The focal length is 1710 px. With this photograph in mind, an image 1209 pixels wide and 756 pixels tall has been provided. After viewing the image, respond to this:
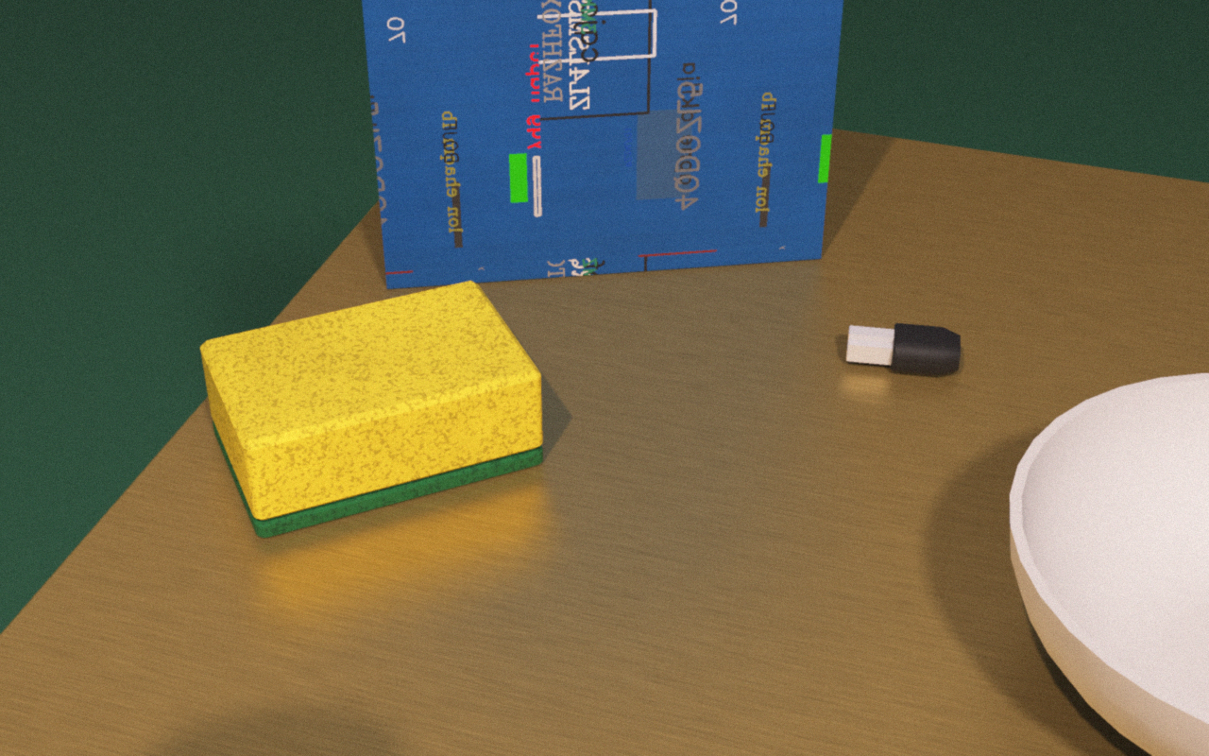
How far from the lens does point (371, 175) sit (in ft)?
6.611

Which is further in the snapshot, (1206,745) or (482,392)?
(482,392)

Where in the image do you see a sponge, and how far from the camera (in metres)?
(372,406), 0.493 metres

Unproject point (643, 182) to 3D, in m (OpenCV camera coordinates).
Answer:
(0.014, -0.068, 0.598)

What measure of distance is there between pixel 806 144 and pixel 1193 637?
0.731ft

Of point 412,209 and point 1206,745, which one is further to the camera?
point 412,209

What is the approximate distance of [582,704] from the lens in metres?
0.446

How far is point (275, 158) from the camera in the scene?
2049 millimetres

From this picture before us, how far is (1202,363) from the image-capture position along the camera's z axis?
1.881 ft

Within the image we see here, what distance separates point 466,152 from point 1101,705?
0.946 feet

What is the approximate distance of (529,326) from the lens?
23.27 inches

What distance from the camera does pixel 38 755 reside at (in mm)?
432

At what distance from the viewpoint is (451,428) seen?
50.5 centimetres

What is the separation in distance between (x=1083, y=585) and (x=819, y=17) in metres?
0.214

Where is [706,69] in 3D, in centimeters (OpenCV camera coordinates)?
(3.4, -10.4, 57.6)

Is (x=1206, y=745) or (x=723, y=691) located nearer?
(x=1206, y=745)

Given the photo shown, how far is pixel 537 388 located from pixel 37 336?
4.424 feet

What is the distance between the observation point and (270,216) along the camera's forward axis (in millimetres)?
1935
